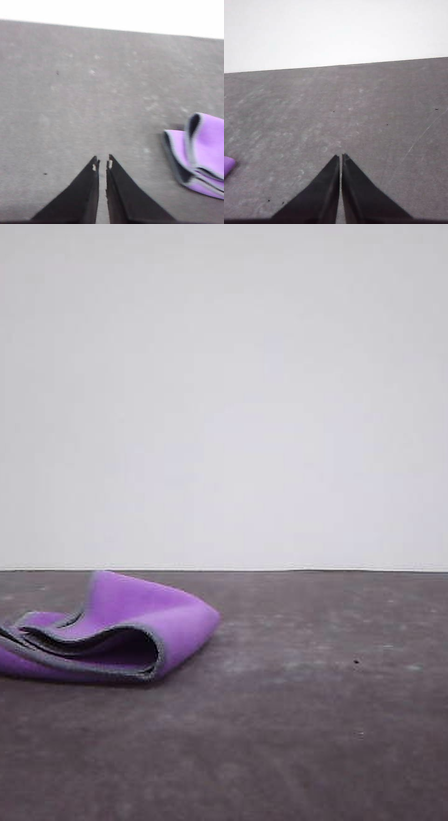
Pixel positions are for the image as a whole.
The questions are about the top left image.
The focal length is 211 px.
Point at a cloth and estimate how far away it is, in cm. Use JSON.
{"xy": [213, 156], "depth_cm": 31.4}
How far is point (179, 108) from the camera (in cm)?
42.6
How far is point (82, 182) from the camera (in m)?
0.093
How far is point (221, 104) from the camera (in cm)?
45.4
